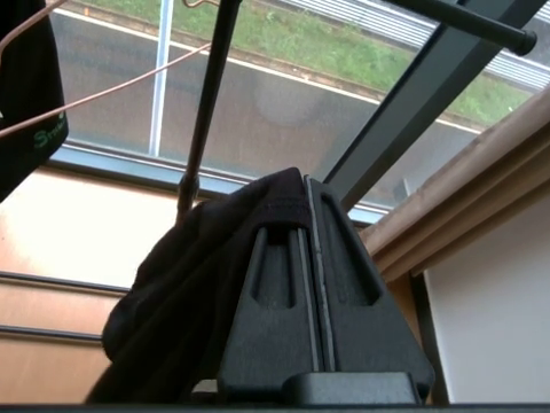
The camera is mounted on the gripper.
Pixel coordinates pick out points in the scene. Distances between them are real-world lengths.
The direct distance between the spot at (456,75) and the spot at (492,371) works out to 870 mm.
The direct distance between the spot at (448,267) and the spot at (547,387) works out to 422 mm.
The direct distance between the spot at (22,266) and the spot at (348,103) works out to 1103 mm.
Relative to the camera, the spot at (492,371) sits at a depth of 1108 mm.
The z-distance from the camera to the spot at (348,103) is 1168 mm.
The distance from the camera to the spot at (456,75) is 805 mm.
